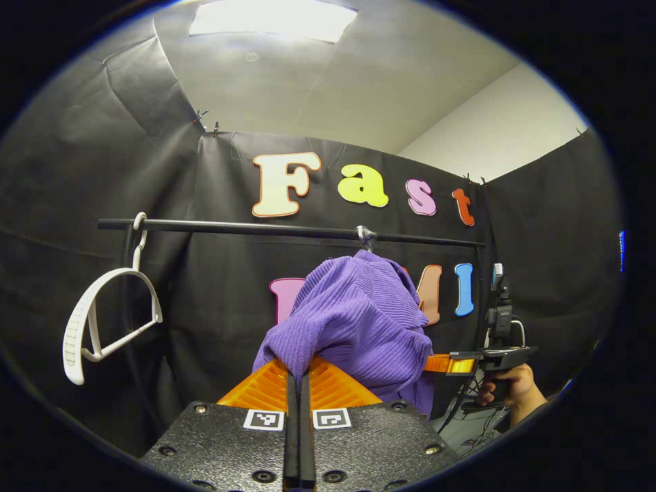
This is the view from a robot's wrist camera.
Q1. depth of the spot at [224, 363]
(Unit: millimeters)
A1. 508 millimeters

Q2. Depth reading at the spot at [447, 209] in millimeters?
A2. 1010 millimeters

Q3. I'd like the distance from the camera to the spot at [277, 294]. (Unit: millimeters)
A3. 632 millimeters

